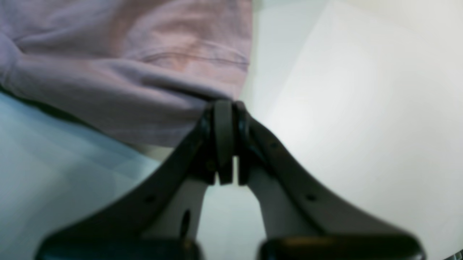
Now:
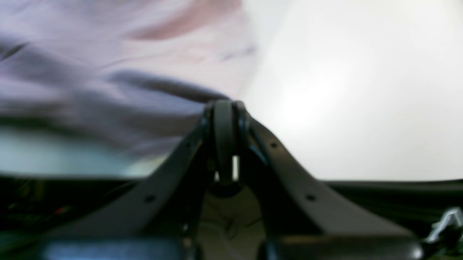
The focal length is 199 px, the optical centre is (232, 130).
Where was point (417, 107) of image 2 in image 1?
[448, 174]
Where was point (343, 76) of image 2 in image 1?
[359, 143]
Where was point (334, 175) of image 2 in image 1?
out of view
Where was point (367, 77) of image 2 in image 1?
[390, 140]
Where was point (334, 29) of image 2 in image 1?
[352, 75]
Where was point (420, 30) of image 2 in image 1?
[456, 68]
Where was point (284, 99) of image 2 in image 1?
hidden
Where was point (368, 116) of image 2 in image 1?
[387, 196]
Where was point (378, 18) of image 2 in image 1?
[407, 56]
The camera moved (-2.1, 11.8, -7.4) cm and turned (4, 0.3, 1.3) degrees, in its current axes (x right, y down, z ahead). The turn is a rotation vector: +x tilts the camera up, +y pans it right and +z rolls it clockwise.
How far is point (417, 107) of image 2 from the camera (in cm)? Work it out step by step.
Same point in image 1: (448, 174)
Lens distortion: too large to triangulate
Depth by eye ≈ 35.1 cm
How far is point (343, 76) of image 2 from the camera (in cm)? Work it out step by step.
Same point in image 1: (359, 143)
Lens distortion: small
Without the rotation = (359, 143) rotated by (-4, -0.3, -1.3) degrees = (359, 154)
Disparity in y = 154 − 76 = 78 px
Pixels from centre = 154 − 130 = 24 px
Depth = (focal length × move down − pixels from centre × move ahead) / disparity = (199 × 11.8 − 24 × (-7.4)) / 78 = (2348.2 − (-177.6)) / 78 = 2525.8 / 78 = 32.4 cm
